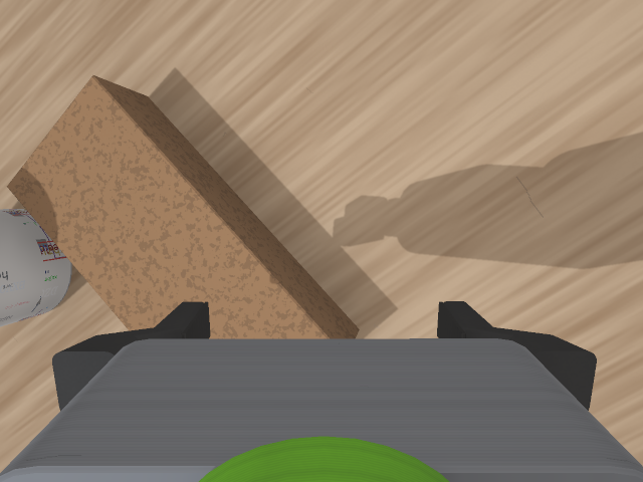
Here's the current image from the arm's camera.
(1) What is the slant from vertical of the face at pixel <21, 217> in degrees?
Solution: 0°.
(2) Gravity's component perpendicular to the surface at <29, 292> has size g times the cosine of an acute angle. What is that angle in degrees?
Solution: 90°.
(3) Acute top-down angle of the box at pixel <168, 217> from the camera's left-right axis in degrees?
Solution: 46°.
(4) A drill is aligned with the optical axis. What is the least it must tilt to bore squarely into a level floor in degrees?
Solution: 14°.
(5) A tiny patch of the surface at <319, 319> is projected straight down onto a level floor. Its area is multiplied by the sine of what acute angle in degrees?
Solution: 1°.
